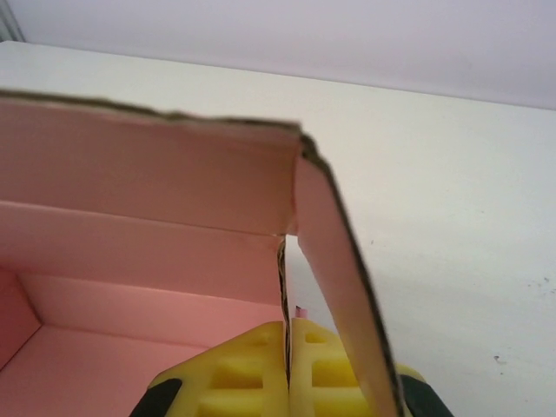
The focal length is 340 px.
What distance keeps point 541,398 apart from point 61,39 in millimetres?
745

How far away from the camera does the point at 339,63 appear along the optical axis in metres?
0.451

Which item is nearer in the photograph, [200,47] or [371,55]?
[371,55]

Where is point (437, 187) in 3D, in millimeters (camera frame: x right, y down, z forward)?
(128, -17, 274)

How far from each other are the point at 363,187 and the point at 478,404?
0.162m

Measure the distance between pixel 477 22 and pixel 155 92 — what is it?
1.225 ft

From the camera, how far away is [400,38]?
1.326ft

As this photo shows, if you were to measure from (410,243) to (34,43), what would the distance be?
0.650 meters

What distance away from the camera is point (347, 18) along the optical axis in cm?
41.1

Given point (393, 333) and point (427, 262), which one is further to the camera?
point (427, 262)

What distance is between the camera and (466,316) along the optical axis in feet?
0.623

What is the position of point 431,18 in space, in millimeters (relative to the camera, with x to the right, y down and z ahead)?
(171, -214, 380)

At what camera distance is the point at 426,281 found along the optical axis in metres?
0.208

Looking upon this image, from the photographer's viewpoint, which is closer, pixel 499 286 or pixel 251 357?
pixel 251 357

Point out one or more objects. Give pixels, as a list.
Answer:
- box (130,174)

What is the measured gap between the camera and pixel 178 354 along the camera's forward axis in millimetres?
171

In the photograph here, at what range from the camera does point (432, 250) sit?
0.739 ft

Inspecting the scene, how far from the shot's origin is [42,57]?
0.496 meters
